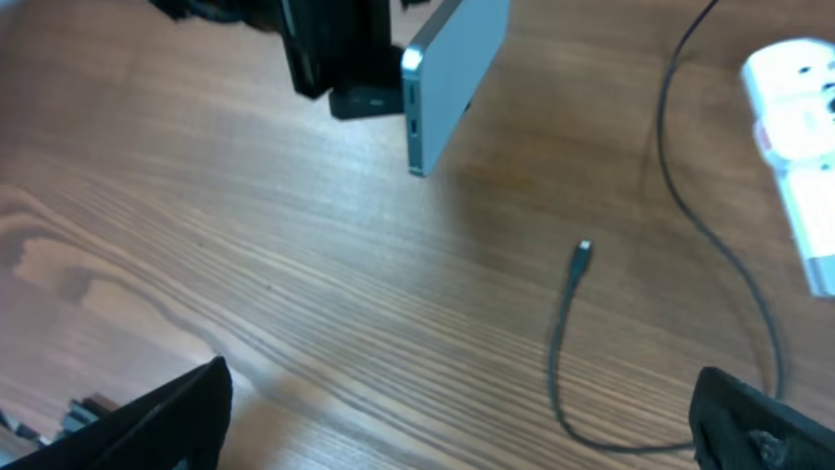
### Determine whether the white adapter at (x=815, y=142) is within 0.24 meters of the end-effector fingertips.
No

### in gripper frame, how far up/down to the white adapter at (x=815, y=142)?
Down 0.025 meters

